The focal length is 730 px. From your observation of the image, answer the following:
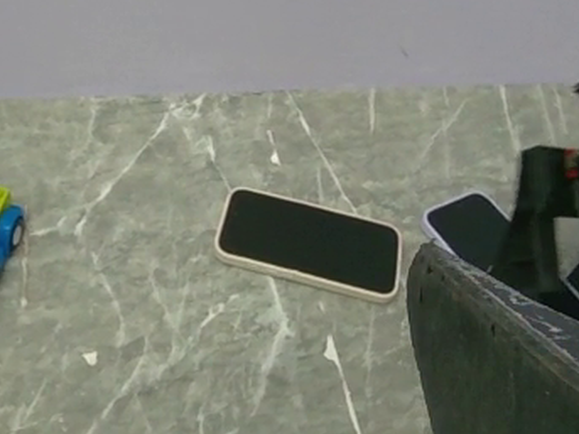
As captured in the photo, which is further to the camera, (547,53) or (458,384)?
(547,53)

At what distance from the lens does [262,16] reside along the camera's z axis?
657mm

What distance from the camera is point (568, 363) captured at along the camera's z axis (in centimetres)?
9.0

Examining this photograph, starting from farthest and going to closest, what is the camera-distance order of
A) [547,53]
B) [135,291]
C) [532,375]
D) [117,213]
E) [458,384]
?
[547,53], [117,213], [135,291], [458,384], [532,375]

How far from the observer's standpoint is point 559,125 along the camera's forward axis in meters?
0.778

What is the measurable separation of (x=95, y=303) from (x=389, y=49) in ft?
1.263

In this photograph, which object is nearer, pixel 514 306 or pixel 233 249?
pixel 514 306

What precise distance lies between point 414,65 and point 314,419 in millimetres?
393

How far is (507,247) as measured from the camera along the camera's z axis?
561mm

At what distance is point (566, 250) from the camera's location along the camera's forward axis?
659mm

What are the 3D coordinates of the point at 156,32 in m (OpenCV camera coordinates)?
(-0.121, -0.166, 0.641)

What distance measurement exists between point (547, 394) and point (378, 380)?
474mm

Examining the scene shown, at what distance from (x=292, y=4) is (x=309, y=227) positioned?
20.6 cm

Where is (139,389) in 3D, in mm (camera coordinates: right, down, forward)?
(-106, 119, 509)

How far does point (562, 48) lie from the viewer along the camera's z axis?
787 millimetres

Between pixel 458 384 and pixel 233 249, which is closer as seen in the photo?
pixel 458 384

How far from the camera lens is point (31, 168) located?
1.993 feet

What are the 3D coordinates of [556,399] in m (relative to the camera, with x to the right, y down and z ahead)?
(0.030, 0.020, 0.087)

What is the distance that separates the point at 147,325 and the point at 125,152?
174 millimetres

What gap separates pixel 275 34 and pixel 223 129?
0.101m

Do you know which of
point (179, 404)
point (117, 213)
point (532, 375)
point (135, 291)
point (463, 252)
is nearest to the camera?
point (532, 375)

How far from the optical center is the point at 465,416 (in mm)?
118

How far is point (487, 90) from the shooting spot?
79.3 centimetres
